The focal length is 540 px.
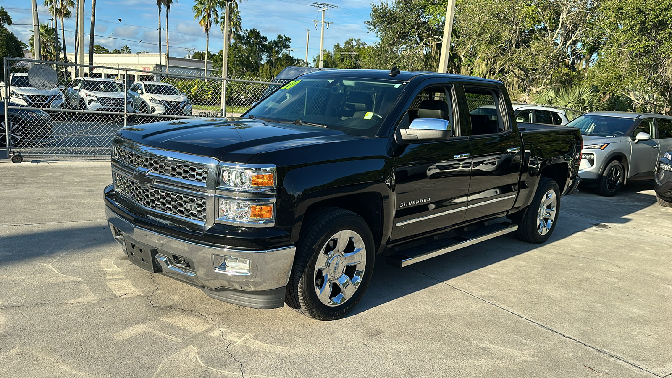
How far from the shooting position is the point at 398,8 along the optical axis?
35.2 meters

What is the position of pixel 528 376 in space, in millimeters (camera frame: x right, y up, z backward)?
(1266, -1233, -3539)

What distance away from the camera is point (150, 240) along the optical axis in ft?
12.3

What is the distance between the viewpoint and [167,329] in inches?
149

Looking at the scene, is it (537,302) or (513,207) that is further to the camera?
(513,207)

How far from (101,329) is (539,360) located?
3.05 m

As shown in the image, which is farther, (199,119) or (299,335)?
(199,119)

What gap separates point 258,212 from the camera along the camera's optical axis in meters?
3.53

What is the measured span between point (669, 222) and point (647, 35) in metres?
9.95

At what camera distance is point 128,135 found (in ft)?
13.8

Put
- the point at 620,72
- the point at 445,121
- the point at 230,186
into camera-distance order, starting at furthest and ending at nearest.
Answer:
the point at 620,72, the point at 445,121, the point at 230,186

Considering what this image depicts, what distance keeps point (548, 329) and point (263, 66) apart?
63799 millimetres

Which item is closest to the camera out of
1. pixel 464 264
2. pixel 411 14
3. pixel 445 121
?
pixel 445 121

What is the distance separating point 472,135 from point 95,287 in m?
3.69

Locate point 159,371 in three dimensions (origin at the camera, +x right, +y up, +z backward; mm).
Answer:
(-1065, -1098, -3248)

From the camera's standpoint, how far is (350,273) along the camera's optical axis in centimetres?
424

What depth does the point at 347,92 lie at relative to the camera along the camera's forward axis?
16.4ft

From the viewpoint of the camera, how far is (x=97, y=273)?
473 centimetres

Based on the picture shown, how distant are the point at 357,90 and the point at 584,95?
15.3m

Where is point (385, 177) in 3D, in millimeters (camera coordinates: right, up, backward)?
(392, 88, -4273)

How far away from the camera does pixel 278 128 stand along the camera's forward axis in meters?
4.38

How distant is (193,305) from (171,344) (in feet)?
2.19

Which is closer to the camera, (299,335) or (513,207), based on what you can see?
(299,335)
